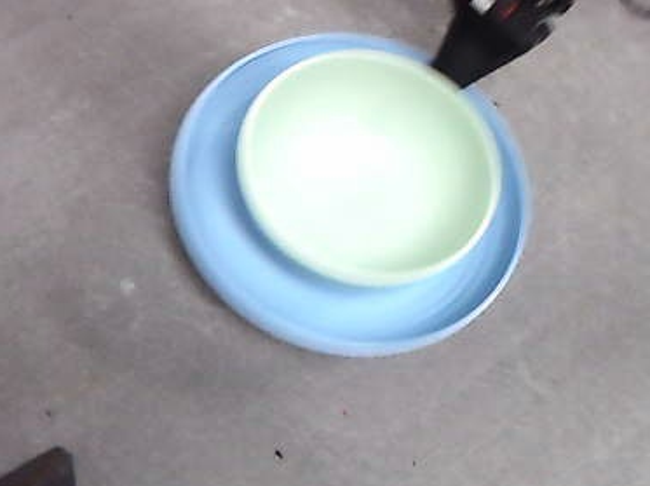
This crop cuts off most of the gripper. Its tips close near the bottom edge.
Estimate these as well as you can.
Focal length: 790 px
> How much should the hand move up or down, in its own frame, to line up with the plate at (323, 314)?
103 mm down.
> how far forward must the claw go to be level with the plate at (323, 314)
299 mm.
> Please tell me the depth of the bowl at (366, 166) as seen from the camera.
488 mm.
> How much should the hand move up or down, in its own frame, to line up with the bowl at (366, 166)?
36 mm down.
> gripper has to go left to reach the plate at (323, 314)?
Yes.
